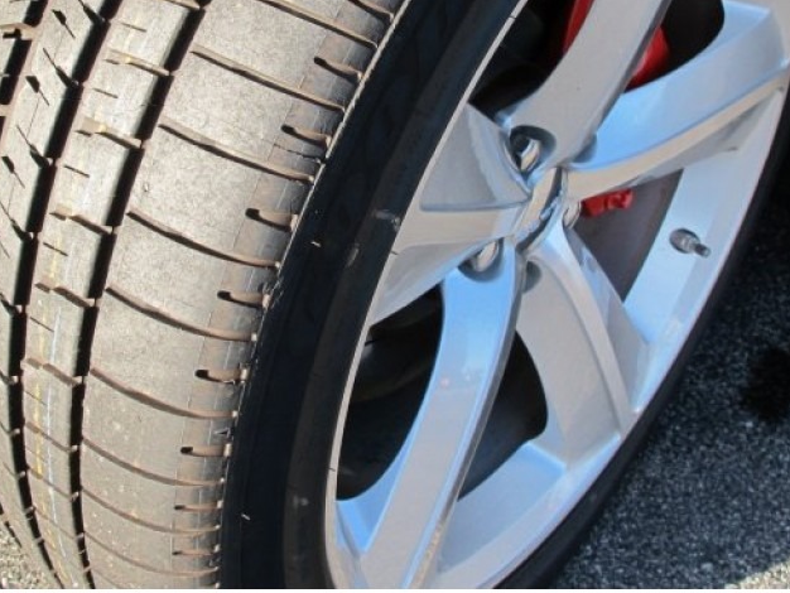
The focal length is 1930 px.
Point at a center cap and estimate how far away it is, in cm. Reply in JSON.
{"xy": [542, 206], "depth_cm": 127.8}
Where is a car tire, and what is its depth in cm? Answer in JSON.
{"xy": [361, 146], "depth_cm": 102.3}
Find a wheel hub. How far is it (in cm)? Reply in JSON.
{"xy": [544, 207], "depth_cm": 128.4}
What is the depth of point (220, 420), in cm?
104.1
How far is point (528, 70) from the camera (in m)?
1.287
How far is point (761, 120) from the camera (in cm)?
144.1
